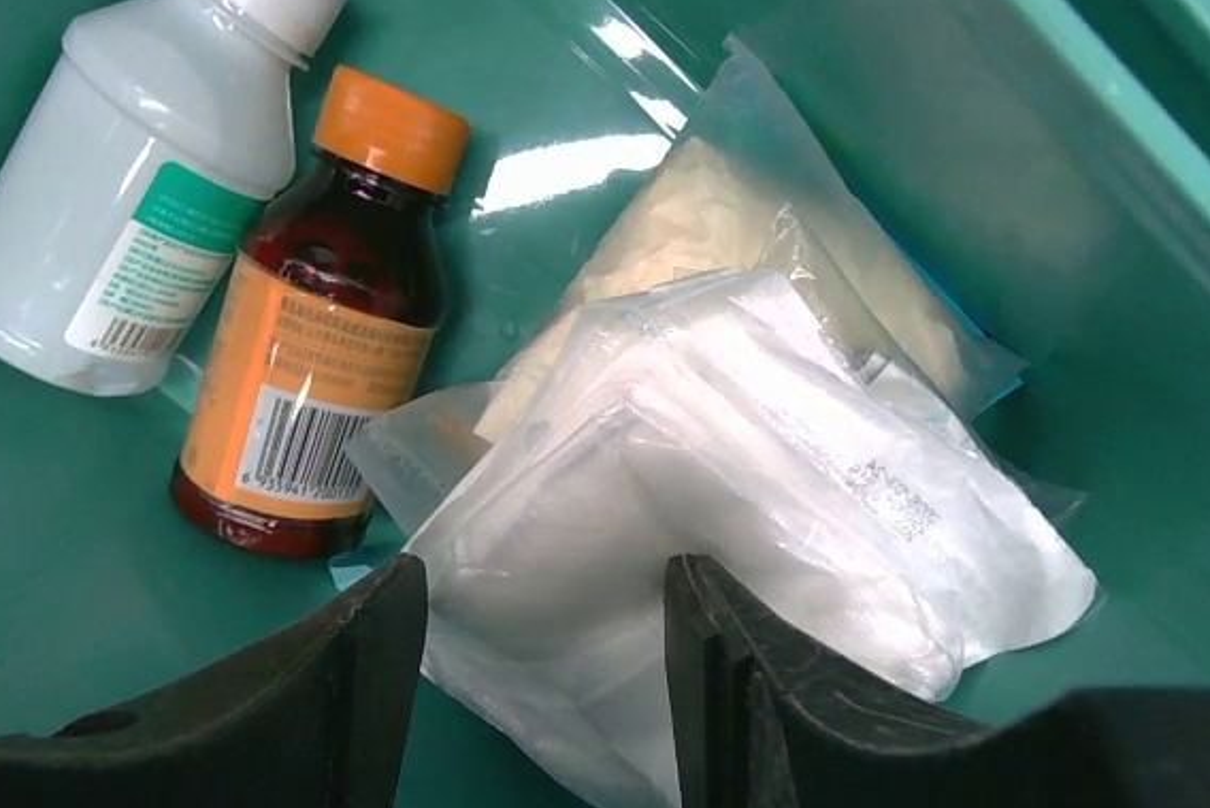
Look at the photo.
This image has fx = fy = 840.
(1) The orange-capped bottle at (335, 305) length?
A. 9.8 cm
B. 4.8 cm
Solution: A
